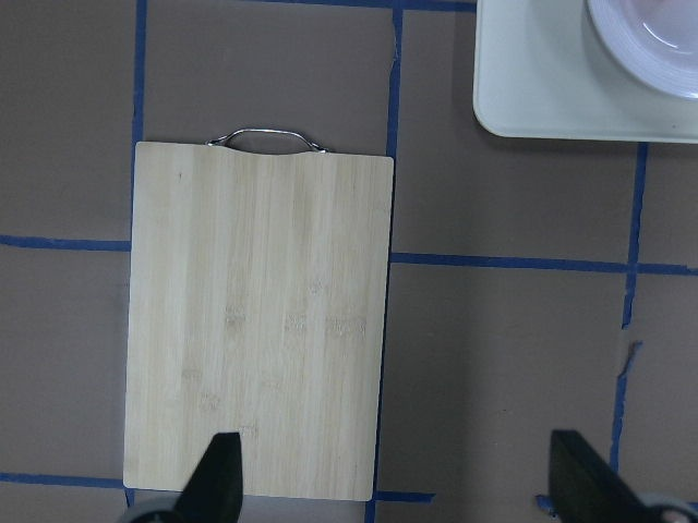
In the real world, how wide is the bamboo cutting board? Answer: About 242 mm.
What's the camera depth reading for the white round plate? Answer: Around 476 mm.
